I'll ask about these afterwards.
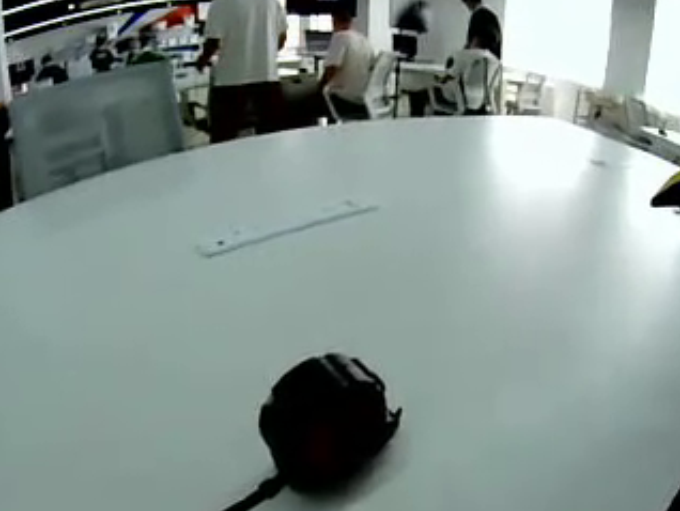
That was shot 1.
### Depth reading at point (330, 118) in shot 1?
Around 3.882 meters

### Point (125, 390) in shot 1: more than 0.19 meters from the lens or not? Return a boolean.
True

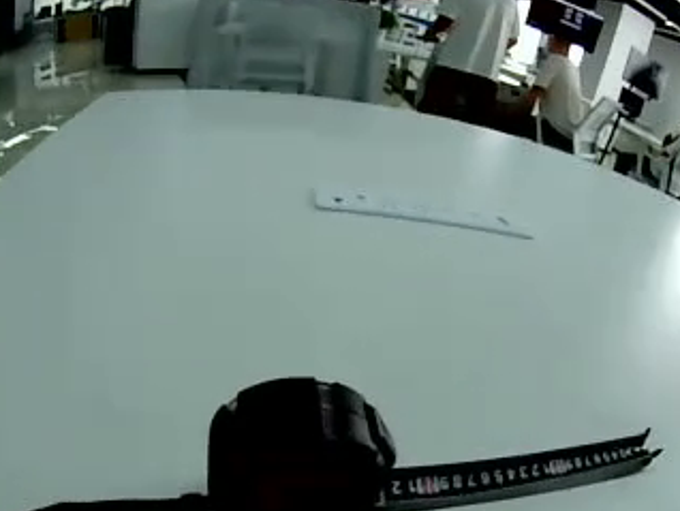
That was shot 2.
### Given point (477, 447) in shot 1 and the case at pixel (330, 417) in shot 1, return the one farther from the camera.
Point (477, 447) in shot 1

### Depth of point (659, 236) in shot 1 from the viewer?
Around 0.715 meters

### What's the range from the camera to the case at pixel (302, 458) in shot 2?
Around 0.166 meters

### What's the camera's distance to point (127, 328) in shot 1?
Around 0.438 meters

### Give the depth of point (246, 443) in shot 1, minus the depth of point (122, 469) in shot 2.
0.104 meters

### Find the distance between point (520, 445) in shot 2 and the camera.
Around 0.267 meters

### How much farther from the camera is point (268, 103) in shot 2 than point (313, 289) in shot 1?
0.357 meters

